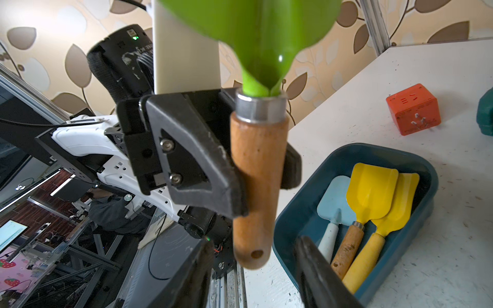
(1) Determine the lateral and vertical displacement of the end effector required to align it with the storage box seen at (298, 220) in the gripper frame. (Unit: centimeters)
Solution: It's 9.3cm to the right and 18.0cm down in the gripper's frame.
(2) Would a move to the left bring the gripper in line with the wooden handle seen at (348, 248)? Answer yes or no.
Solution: no
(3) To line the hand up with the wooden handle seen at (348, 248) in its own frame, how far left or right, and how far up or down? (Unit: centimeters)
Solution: Shift 14.4cm to the right and 14.9cm down.
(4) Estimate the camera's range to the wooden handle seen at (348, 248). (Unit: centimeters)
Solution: It's about 25.7cm away.
